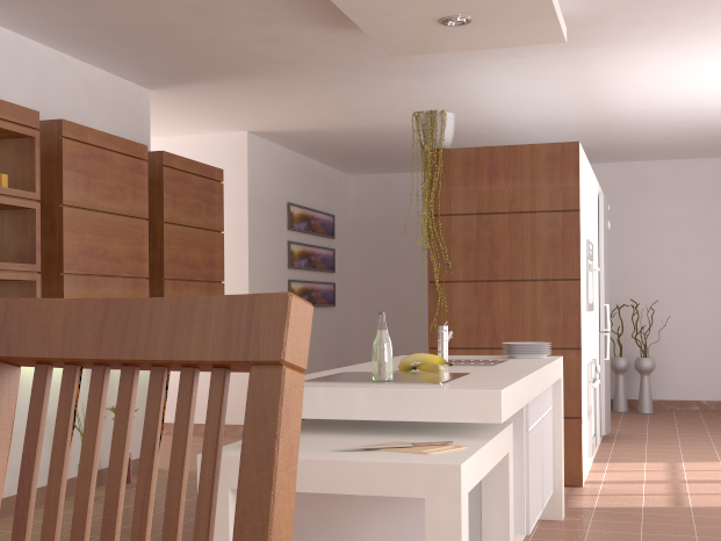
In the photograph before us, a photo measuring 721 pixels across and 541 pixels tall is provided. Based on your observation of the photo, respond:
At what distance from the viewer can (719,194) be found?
10.3m

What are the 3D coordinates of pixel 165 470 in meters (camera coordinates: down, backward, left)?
(1.30, -6.62, 1.27)

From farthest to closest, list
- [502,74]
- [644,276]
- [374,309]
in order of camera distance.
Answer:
[374,309] > [644,276] > [502,74]

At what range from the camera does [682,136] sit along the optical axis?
29.5 ft

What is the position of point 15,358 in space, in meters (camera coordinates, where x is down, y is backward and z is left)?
(0.08, -0.89, 0.30)

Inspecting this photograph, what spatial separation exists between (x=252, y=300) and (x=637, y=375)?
10108 millimetres

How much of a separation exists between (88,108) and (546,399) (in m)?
3.19

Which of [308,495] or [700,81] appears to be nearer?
[308,495]

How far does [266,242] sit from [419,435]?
5723mm

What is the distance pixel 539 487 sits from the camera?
437 cm

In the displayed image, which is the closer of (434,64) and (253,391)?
(253,391)

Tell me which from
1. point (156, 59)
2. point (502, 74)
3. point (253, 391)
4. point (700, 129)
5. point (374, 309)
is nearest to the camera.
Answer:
point (253, 391)

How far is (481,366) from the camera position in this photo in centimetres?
432

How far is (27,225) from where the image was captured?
4861 millimetres

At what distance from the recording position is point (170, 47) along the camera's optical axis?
18.7ft

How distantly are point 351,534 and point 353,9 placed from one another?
241cm

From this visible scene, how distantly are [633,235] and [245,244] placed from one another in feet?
13.9

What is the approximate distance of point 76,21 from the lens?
5.17 m

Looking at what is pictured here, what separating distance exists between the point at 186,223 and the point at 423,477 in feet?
13.4

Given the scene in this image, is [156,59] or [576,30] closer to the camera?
[576,30]

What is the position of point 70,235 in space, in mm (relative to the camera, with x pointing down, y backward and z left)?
(-177, -5134, 1456)

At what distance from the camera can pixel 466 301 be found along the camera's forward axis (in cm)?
616

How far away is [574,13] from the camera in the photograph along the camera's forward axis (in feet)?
17.0
